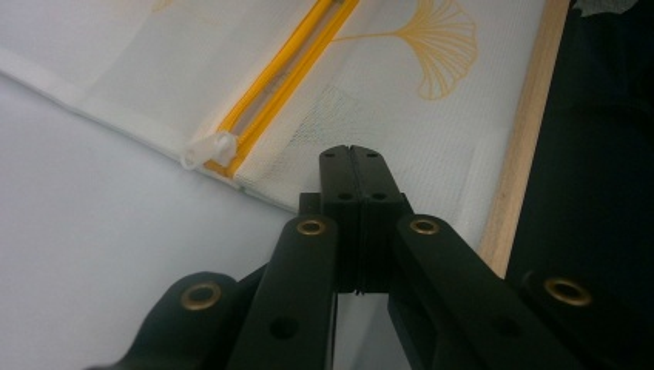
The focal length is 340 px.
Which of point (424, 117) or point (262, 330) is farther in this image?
point (424, 117)

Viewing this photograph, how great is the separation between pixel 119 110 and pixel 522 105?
0.17 metres

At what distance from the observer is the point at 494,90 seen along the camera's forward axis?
0.447 ft

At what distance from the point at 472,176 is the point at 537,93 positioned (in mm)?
51

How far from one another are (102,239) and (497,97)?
15.8cm

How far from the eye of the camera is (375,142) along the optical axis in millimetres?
130

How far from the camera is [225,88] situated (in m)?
0.14

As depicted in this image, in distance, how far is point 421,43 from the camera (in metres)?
0.15

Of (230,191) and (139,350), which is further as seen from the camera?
(230,191)

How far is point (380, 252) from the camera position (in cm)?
7.2

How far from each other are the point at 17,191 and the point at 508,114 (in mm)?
192

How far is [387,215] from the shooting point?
0.07 m

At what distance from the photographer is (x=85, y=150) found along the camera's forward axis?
13.4 cm

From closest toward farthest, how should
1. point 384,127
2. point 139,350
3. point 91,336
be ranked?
point 139,350
point 91,336
point 384,127

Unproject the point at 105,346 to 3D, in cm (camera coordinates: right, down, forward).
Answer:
(-6.7, 4.9, 10.1)

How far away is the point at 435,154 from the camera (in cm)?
12.6

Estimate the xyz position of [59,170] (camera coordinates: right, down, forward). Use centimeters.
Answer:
(-10.5, -0.6, 13.0)

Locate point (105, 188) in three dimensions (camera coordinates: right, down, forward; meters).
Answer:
(-0.084, 0.001, 0.126)

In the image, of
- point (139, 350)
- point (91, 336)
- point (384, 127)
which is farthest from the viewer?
point (384, 127)

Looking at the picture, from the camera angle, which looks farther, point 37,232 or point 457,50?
point 457,50

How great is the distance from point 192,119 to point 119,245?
0.179 ft

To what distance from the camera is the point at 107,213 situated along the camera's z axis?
12.1 centimetres

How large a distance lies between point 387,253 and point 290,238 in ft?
0.08
